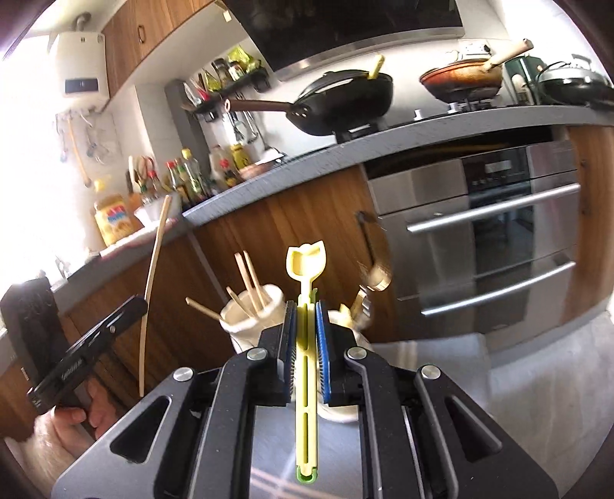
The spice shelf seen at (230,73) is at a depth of 776 millimeters.
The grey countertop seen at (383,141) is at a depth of 373 millimeters.
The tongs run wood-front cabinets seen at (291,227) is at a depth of 522 millimeters.
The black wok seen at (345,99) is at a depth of 510 millimeters.
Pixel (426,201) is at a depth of 420 millimeters.
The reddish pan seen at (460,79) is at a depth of 421 millimeters.
